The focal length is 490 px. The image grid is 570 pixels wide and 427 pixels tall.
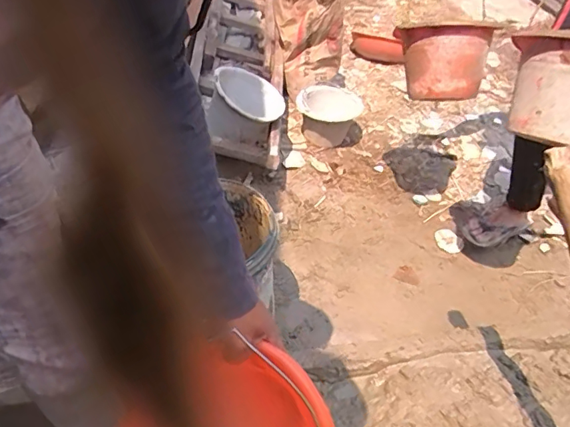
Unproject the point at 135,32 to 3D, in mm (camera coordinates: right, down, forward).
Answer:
(-125, -151, 406)

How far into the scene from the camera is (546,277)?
4.650 feet

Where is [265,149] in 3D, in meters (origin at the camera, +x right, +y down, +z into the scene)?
(-0.071, -0.230, 1.764)

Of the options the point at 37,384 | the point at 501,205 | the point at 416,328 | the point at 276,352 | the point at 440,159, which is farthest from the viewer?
the point at 440,159

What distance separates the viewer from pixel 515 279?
1.410 metres

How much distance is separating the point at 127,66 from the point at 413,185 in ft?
4.727

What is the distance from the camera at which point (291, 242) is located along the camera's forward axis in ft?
4.823

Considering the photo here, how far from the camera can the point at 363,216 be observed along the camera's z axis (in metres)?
1.593

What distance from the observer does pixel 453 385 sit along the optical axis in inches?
38.48

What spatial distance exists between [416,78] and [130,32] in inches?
41.08

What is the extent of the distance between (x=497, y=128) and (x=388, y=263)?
36.95 inches

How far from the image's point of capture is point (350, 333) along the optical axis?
122.4 centimetres

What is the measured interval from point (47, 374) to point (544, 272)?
1.317 metres

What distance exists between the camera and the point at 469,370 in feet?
3.321

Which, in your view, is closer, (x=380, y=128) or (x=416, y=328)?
(x=416, y=328)

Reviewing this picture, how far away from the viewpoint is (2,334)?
0.670 meters

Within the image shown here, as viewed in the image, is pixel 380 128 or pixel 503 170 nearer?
pixel 503 170

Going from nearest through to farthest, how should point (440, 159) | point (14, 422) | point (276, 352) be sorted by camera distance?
point (276, 352), point (14, 422), point (440, 159)

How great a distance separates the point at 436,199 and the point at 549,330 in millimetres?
694

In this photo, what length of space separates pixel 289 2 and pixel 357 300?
132.8 cm

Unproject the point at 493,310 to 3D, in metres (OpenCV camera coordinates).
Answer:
(0.540, 0.253, 1.264)

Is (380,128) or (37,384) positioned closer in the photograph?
(37,384)

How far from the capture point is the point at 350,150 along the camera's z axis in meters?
1.898
